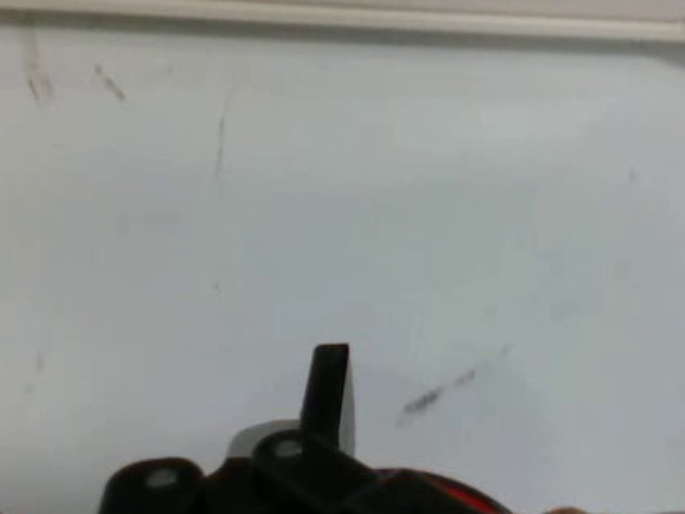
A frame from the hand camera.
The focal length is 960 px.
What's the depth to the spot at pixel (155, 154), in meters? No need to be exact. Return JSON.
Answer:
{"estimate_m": 0.52}
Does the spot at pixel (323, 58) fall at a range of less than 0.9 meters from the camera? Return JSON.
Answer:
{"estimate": true}
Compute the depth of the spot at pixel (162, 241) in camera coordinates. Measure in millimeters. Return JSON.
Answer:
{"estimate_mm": 495}
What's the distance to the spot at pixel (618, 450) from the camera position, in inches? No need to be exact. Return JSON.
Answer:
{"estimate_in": 19}
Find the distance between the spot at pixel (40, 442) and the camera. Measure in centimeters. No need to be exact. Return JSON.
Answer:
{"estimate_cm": 45}
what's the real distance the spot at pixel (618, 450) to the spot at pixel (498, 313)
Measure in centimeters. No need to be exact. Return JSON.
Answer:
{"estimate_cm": 9}
